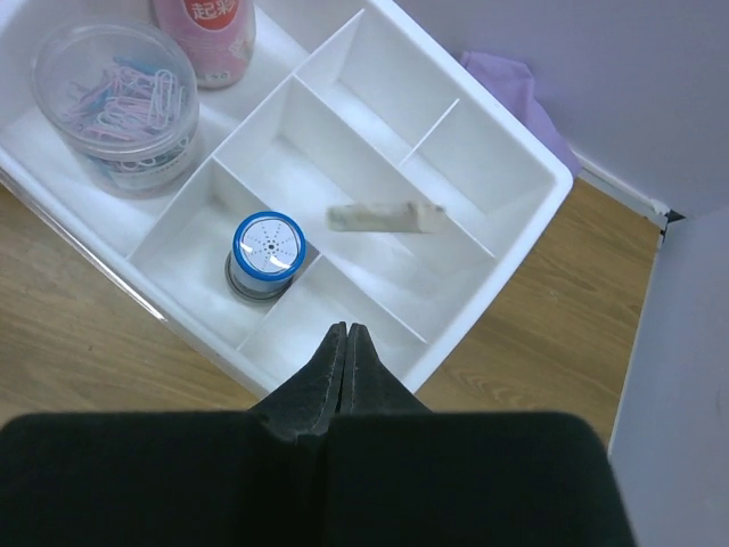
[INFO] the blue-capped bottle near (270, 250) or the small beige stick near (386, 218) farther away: small beige stick
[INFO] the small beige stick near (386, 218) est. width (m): 0.014
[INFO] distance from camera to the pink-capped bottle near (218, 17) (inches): 7.6
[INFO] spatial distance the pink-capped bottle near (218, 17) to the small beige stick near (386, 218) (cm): 11.5
